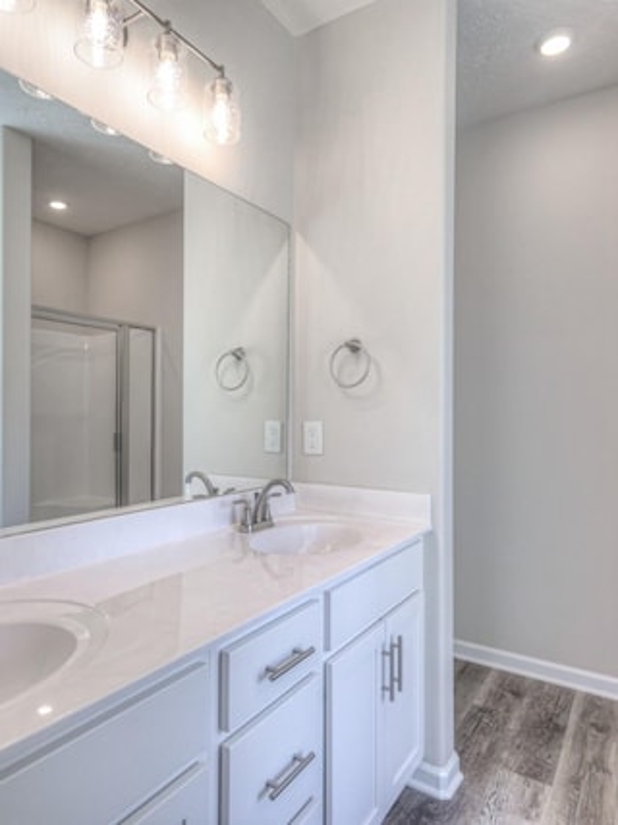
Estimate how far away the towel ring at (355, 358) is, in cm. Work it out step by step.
Edge pixels: (351, 338), (351, 389)
True size ≈ 18.4 cm
Apparent size = 389 - 338 = 51 px
Focal length ≈ 530 px
Distance = focal length × true size / apparent size = 530 × 18.4 / 51 = 191.2 cm
